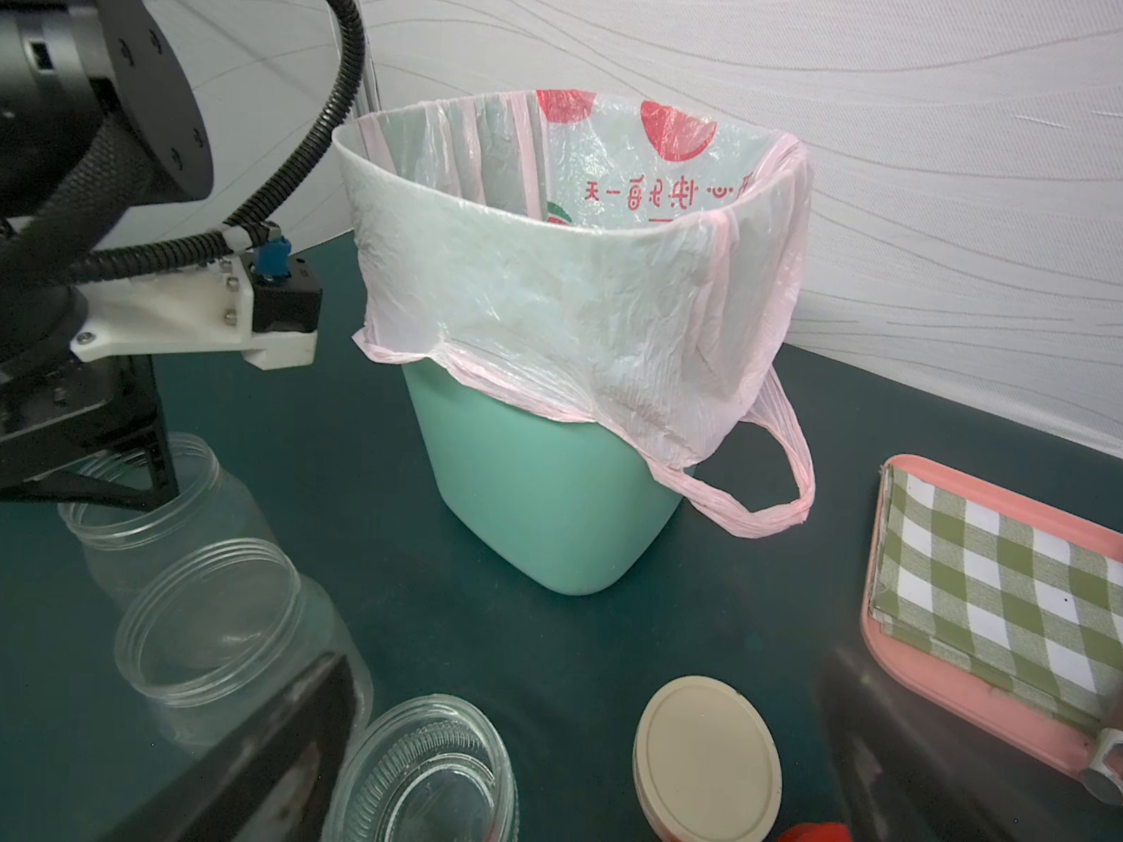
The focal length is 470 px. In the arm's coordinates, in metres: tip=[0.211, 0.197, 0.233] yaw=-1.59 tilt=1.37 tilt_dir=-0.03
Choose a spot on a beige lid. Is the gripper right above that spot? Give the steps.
Beige lid: at (705, 758)
Where the gripper would land: below the image
Offset right in the image ~ 0.081 m
Offset up in the image ~ 0.054 m
Image right, in the arm's axes = (cos(yaw), sin(yaw)) = (cos(-1.59), sin(-1.59)) = (-0.019, -1.000)
Image up, in the arm's axes = (-sin(yaw), cos(yaw)) = (1.000, -0.019)
Move = offset right * image right + offset up * image up = 0.081 * (-0.019, -1.000) + 0.054 * (1.000, -0.019) = (0.052, -0.082) m
Target = tip + move = (0.211, 0.197) + (0.052, -0.082) = (0.263, 0.115) m
Length of the move = sqrt(0.052**2 + (-0.082)**2) = 0.097 m
Lined up (within 0.02 m)? 0.097 >= 0.02, so no
